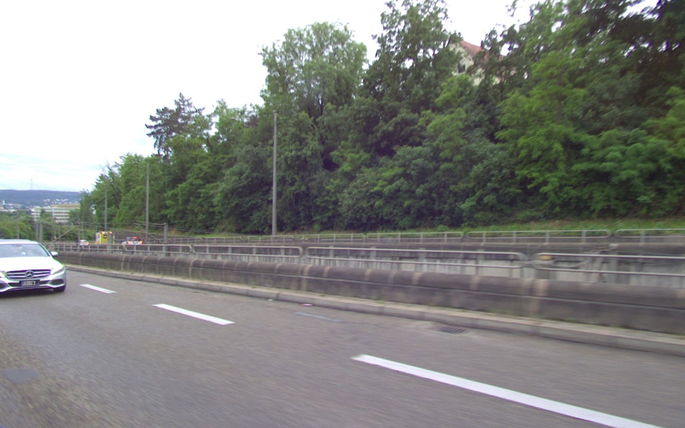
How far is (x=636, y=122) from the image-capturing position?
1030 inches

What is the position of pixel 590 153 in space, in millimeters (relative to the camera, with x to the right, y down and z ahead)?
(14724, -3480, 25409)

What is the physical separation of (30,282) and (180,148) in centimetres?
4577

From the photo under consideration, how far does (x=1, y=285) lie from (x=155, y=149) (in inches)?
2685

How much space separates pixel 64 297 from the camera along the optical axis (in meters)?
11.0

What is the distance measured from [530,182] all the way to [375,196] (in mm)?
10845

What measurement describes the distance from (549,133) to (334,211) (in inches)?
700

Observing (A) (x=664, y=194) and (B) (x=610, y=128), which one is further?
(B) (x=610, y=128)

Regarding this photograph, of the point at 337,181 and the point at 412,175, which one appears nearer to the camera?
the point at 412,175

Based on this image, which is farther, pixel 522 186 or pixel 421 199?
pixel 421 199

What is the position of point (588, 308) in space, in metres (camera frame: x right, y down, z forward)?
(3.64, 1.37, 6.27)

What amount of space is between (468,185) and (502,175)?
2.13 metres

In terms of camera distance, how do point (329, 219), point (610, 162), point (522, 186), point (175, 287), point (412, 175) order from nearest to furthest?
1. point (175, 287)
2. point (610, 162)
3. point (522, 186)
4. point (412, 175)
5. point (329, 219)

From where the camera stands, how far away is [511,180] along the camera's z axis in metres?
26.0

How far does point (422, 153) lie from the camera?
29.1 meters

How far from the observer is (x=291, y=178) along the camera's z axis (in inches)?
1487

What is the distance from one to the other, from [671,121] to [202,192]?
44194mm

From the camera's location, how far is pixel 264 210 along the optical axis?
4169 cm

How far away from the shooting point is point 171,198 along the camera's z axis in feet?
184

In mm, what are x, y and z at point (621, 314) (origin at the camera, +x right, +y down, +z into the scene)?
(3957, 1384, 5993)

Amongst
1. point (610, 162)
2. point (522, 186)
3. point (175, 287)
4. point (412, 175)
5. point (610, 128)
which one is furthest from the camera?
point (412, 175)

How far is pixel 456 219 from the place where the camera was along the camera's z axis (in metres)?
28.5

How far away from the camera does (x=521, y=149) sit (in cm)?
2643
